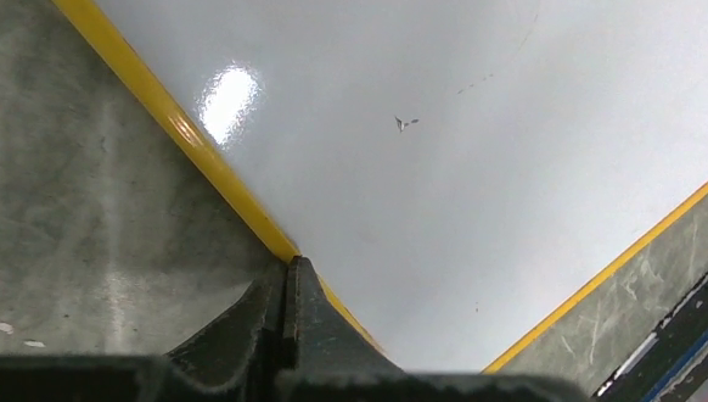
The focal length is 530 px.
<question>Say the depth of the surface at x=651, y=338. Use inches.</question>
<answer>12.3</answer>
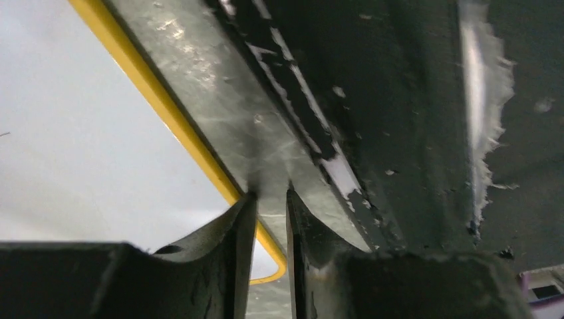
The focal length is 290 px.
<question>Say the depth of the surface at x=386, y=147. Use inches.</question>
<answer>4.9</answer>
